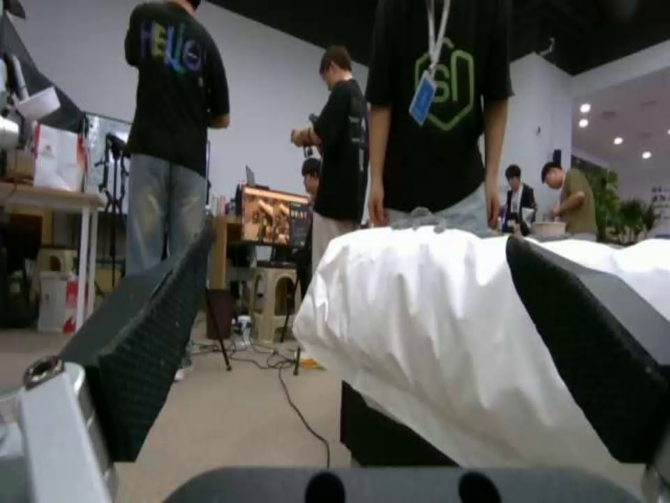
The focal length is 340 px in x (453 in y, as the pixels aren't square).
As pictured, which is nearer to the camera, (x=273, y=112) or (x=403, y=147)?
(x=403, y=147)

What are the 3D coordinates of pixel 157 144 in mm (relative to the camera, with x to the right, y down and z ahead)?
(-773, -352, 1468)

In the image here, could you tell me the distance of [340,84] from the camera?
2.034m

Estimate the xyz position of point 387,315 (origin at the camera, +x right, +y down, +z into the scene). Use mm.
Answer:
(78, 71, 509)

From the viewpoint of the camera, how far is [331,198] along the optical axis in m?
1.969

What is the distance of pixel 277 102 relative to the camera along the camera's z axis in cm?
421.3

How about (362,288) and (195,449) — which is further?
(195,449)

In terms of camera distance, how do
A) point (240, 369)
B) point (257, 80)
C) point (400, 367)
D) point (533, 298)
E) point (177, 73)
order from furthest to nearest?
point (257, 80) → point (240, 369) → point (177, 73) → point (400, 367) → point (533, 298)

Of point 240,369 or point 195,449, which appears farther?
point 240,369

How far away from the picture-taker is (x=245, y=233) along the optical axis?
2392 millimetres

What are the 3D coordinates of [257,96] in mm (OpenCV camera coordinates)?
(-932, -1402, 4078)

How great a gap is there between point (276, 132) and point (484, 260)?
402.0 cm

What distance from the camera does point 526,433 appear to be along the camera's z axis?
0.325 metres

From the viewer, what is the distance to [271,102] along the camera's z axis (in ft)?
13.649

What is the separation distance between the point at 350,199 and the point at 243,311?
1071 millimetres

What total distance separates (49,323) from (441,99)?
257.3 cm

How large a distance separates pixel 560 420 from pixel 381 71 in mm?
882

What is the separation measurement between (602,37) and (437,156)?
5350 mm

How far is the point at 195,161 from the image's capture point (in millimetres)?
1561

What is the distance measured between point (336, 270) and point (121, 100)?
386.6cm

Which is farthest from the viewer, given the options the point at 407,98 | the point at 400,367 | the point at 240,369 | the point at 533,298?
the point at 240,369

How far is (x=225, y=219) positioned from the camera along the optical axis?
2.735 m

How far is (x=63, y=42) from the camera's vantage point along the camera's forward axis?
130.75 inches
